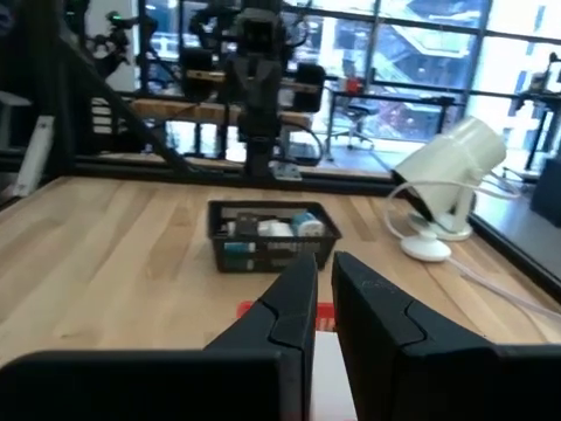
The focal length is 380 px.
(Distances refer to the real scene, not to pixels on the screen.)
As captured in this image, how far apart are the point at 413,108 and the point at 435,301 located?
4151mm

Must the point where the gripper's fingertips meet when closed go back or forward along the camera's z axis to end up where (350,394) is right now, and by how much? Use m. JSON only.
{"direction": "forward", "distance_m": 0.123}

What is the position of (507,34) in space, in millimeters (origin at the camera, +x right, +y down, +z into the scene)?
(2400, -1855, 3872)

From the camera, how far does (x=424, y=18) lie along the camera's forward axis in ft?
12.755

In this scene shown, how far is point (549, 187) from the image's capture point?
3004mm

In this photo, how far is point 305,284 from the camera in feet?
0.269

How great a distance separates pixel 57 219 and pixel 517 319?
23.43 inches

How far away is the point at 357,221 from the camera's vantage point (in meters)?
0.627

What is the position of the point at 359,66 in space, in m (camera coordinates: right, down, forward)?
(0.855, -1.558, 4.058)

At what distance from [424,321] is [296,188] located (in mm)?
671

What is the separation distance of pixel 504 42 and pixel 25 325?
188.46 inches

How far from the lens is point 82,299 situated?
38.1cm

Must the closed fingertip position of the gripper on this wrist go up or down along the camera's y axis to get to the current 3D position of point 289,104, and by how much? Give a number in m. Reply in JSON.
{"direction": "up", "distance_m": 0.161}

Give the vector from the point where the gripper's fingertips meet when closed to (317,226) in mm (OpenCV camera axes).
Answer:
(31, 2, 365)

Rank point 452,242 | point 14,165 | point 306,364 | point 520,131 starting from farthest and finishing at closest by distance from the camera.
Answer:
point 520,131, point 14,165, point 452,242, point 306,364

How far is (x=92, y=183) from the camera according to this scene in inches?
27.06

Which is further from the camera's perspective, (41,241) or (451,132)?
(451,132)

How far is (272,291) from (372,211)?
62.2 centimetres

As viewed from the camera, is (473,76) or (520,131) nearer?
(520,131)

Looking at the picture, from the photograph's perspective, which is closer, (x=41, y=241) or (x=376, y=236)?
(x=41, y=241)

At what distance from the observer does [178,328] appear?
1.167 feet

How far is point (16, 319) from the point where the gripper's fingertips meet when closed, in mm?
356

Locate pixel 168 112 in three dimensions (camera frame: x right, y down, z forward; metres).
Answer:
(-0.476, -0.419, 1.646)

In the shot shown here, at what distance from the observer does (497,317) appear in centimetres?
40.5

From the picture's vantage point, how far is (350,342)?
89 millimetres

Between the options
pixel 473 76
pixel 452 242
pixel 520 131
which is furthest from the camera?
pixel 473 76

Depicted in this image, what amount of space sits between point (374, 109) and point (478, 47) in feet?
4.130
